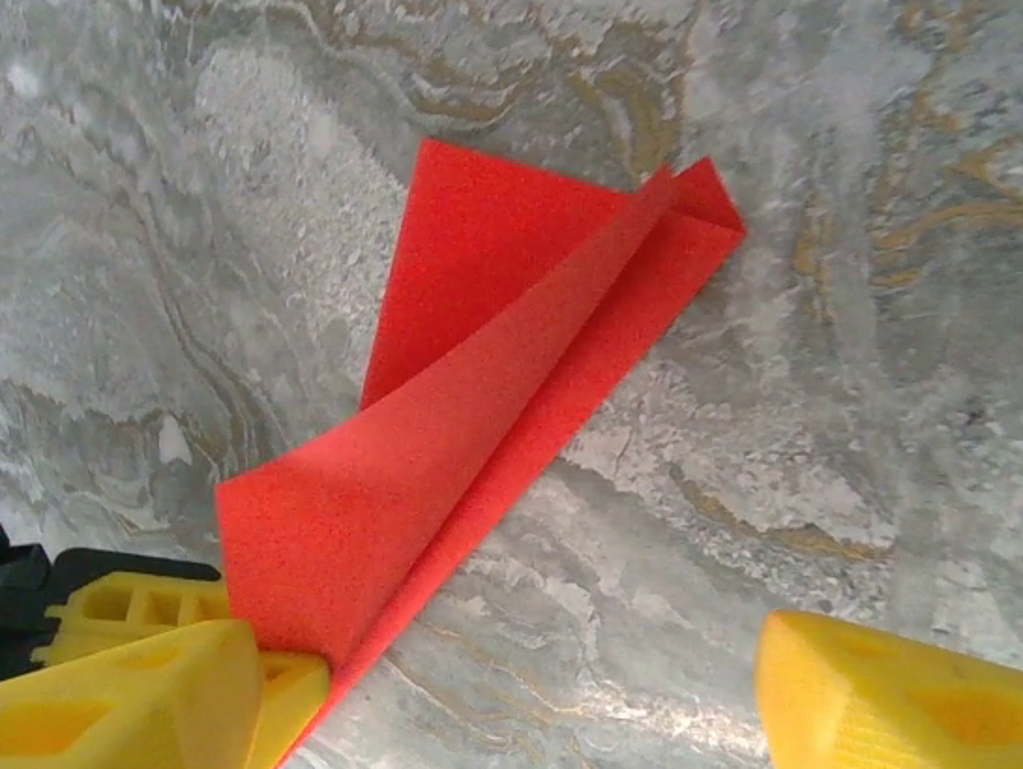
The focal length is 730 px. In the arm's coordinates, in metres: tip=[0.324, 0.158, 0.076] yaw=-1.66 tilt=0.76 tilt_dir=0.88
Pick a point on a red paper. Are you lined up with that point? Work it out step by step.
Red paper: at (576, 312)
Where the gripper would land if it went straight down: (702, 544)
Error right in the picture ≈ -0.013 m
Error up in the picture ≈ 0.045 m
Picture right, in the arm's axes = (cos(yaw), sin(yaw)) = (cos(-1.66), sin(-1.66)) = (-0.089, -0.996)
Picture up, in the arm's axes = (-sin(yaw), cos(yaw)) = (0.996, -0.089)
Move = error right × picture right + error up × picture up = -0.013 × (-0.089, -0.996) + 0.045 × (0.996, -0.089) = (0.046, 0.009) m
Target = tip + move = (0.324, 0.158) + (0.046, 0.009) = (0.370, 0.167) m
Distance to move = √(0.046² + 0.009²) = 0.047 m
Lined up (within 0.02 m)? 0.047 ≥ 0.02, so no
